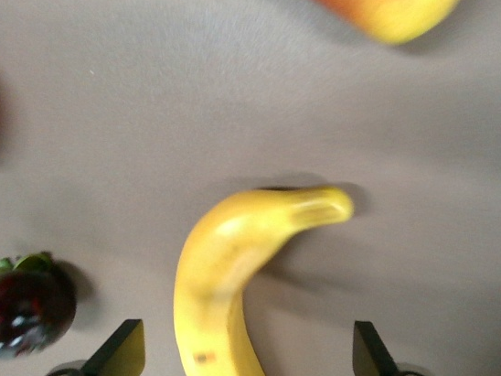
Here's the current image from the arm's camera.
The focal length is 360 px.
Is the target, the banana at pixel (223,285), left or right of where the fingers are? Looks like left.
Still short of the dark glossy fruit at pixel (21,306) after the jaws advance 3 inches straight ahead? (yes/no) no
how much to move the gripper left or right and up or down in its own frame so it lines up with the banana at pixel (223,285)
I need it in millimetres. The gripper should go 12 millimetres to the left and 23 millimetres up.
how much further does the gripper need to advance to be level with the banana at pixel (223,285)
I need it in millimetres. About 8 millimetres along the axis.
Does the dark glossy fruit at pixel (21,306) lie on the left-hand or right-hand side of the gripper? Left for the dark glossy fruit at pixel (21,306).
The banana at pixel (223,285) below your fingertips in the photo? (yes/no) No.
